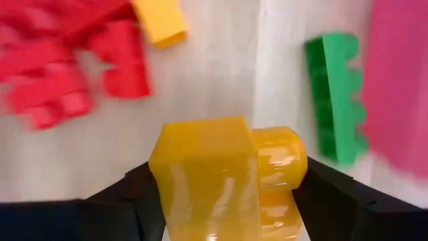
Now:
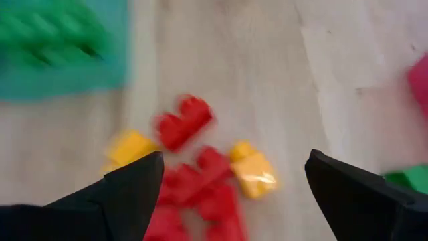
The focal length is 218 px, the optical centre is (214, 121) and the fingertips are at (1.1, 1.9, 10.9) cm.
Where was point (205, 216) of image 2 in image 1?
[97, 55]
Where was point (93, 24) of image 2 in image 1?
out of view
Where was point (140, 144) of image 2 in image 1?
out of view
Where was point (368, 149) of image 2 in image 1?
[301, 12]
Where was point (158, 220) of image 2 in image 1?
[34, 51]
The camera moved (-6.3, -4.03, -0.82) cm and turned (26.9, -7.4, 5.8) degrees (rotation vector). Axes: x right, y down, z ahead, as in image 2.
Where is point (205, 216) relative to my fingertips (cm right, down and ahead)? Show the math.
Same point in image 1: (97, 55)
Lens distortion: small
Without the rotation = (97, 55) rotated by (-26.9, 7.4, -5.8) degrees = (132, 170)
Parallax in x = 132 - 205 = -73 px
Pixels from centre = 132 - 214 = -82 px
Depth = (focal length × move right - pixels from centre × move ahead) / parallax = (218 × (-6.3) - (-82) × (-0.82)) / (-73) = (-1373.4 - 67.24) / (-73) = -1440.64 / (-73) = 19.7 cm
Right of the camera = (x - centre x) × depth / focal length = (205 - 214) × 19.7 / 218 = -0.8 cm
Down from the camera = (y - centre y) × depth / focal length = (216 - 121) × 19.7 / 218 = 8.6 cm
From the fingertips = (right, down, depth) - fingertips = (-0.8, 8.6, 19.7) - (1.1, 1.9, 10.9) = (-1.9, 6.7, 8.8) cm
Between the fingers? no
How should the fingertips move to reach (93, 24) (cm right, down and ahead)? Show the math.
Same point in image 1: out of view, so can't triangulate
Depth by eye ≈ 25.2 cm
Right of the camera = (x - centre x) × depth / focal length = (93 - 214) × 25.2 / 218 = -14.0 cm
Down from the camera = (y - centre y) × depth / focal length = (24 - 121) × 25.2 / 218 = -11.2 cm
From the fingertips = (right, down, depth) - fingertips = (-14.0, -11.2, 25.2) - (1.1, 1.9, 10.9) = (-15.1, -13.1, 14.3) cm
Between the fingers? no
